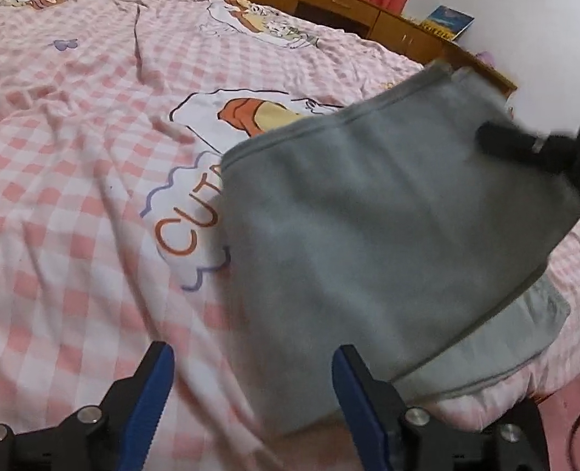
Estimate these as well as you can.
- The surface at <205, 105> vs the surface at <12, 268>: is the first one farther from the camera?
- Yes.
- Range to the surface at <359, 385>?
- 91 millimetres.
- Give me the range from the camera to the surface at <205, 111>.
- 390 millimetres.
- Depth comparison between the surface at <216, 271> and the surface at <407, 188>: which is farther?
- The surface at <216, 271>.
- Give me the depth of the surface at <289, 93>.
- 509 millimetres.
